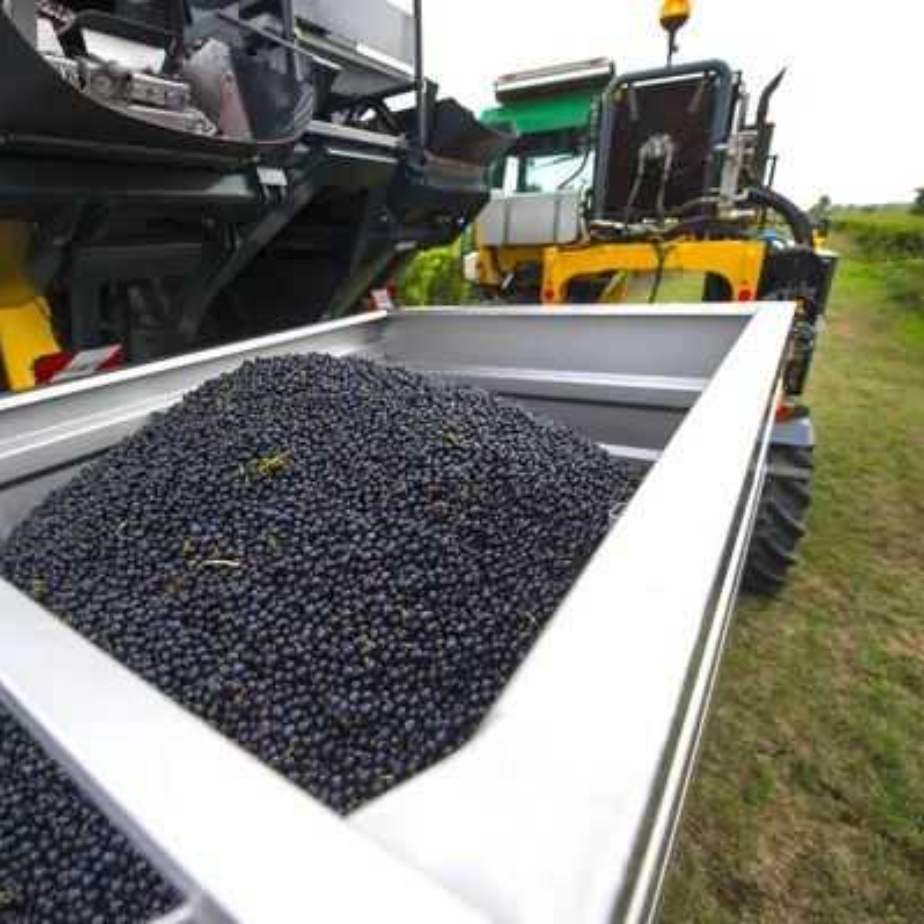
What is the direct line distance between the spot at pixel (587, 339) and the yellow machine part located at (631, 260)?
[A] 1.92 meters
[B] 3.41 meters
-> A
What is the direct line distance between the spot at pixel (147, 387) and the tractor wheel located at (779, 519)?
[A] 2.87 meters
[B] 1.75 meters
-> A
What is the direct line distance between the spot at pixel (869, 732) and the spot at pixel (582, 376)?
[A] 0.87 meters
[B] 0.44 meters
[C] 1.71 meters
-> C
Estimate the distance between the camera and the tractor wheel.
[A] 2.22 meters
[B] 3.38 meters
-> B
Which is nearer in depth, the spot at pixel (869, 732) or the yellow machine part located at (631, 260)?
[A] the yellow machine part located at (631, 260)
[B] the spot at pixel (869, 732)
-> B
